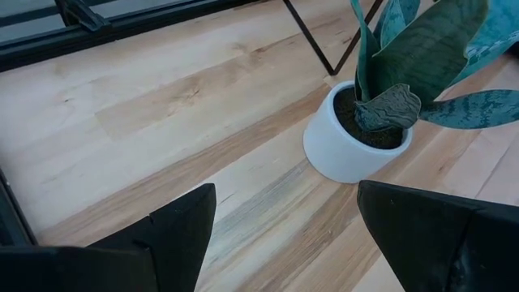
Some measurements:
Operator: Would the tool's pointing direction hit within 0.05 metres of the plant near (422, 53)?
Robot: No
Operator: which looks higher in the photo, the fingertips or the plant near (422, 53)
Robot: The plant near (422, 53).
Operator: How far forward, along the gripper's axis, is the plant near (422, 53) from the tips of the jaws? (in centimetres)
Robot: 5.6 centimetres.
